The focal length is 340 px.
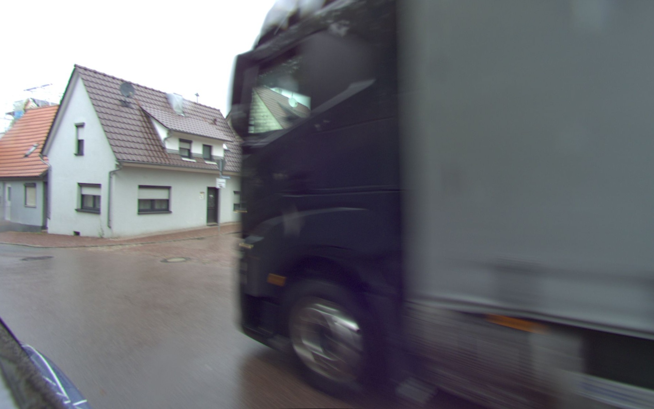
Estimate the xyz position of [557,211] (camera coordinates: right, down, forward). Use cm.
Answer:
(107, 3, 154)

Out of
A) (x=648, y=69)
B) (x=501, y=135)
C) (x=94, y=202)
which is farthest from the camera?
(x=94, y=202)

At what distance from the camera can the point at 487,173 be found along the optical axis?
183cm

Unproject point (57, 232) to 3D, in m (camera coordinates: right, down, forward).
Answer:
(-12.29, 1.32, 15.82)

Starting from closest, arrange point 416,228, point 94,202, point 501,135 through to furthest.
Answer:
point 501,135
point 416,228
point 94,202

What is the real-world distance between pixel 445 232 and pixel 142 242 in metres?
14.0

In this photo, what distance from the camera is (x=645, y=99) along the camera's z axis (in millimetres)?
1328

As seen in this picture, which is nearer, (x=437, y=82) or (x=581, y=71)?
(x=581, y=71)

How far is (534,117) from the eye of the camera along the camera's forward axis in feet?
5.26

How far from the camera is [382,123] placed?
7.24 feet

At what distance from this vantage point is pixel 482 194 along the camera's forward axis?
181cm

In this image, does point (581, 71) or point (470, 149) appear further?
point (470, 149)

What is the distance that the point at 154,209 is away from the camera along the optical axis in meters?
15.5

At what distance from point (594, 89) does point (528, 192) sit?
19.4 inches

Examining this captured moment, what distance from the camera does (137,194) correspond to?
14.5 m

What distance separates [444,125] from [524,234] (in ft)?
2.33

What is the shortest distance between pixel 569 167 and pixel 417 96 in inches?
34.6

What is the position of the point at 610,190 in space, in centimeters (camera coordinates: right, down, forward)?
(119, -5, 141)

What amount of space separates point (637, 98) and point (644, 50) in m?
0.18

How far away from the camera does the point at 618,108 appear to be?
4.52 ft

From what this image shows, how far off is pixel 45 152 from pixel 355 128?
756 inches

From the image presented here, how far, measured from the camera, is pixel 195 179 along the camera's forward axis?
17.1 metres

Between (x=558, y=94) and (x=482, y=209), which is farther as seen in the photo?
(x=482, y=209)
